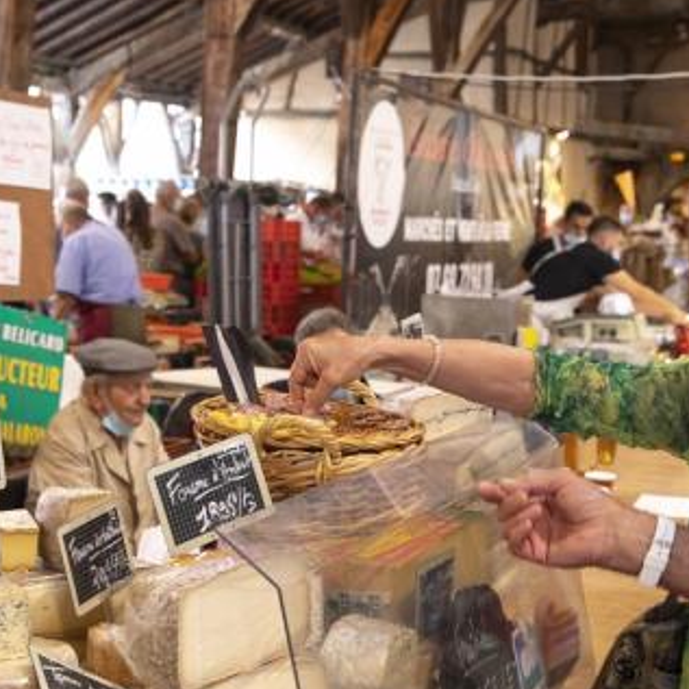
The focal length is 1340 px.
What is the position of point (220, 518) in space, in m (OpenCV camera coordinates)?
(-0.16, 0.23, 1.75)

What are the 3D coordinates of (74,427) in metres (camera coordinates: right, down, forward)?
(-0.87, 0.27, 4.34)

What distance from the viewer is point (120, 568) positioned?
5.90 ft

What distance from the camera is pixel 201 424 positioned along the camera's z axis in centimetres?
216

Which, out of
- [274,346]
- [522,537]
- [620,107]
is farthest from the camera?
[620,107]

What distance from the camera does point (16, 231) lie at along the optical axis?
441 centimetres

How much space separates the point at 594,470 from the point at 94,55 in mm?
15808

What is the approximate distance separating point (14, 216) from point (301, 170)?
62.6ft

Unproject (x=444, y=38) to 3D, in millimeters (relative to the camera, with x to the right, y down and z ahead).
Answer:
(1197, -3642, 16182)

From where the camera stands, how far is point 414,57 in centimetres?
2080

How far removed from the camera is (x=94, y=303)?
7.85 meters

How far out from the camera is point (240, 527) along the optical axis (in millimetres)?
1541

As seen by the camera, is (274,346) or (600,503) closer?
(600,503)

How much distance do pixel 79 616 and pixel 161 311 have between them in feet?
26.7

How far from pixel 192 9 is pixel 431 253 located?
42.1 feet

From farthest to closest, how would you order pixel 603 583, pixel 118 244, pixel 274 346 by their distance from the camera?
pixel 274 346 → pixel 118 244 → pixel 603 583

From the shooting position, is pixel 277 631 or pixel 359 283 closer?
pixel 277 631

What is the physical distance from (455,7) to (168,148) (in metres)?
9.58

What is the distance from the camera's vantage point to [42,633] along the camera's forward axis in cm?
176

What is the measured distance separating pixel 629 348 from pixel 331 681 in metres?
5.61

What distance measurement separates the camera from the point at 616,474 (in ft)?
16.9

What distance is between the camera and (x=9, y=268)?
4.42 metres
